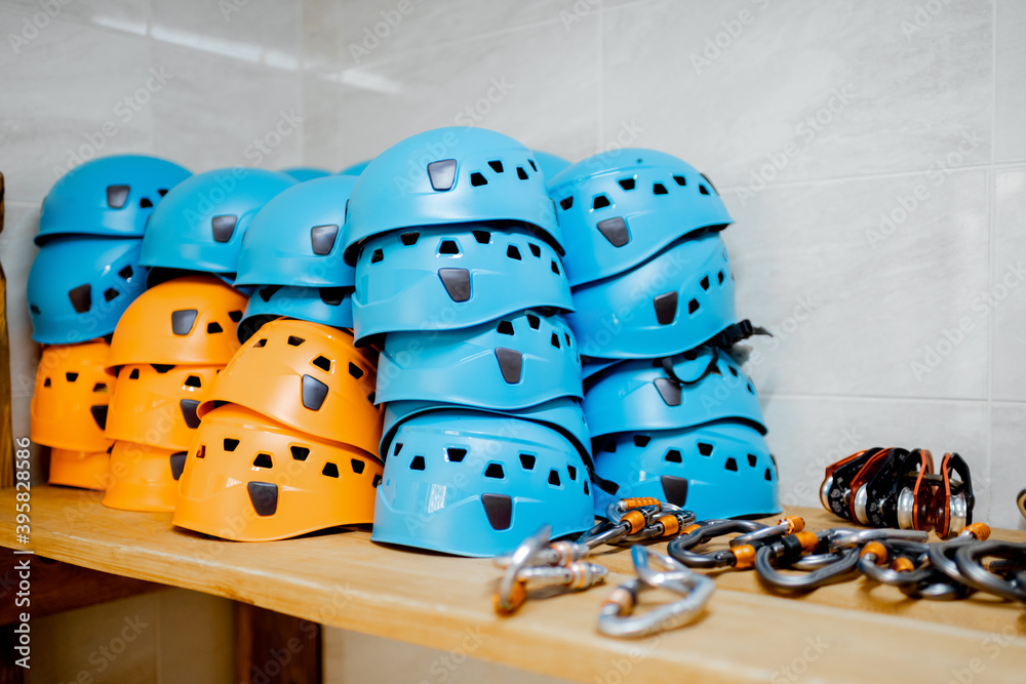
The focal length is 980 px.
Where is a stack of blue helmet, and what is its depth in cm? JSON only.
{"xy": [469, 344], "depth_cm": 109.2}
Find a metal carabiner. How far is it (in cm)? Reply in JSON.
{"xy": [663, 613], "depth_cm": 82.8}
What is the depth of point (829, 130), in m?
1.419
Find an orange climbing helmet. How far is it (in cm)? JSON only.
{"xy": [272, 480], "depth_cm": 112.3}
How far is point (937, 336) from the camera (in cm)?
134.9
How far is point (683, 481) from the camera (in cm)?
119.6
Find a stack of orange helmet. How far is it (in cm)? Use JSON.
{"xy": [164, 384], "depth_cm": 128.8}
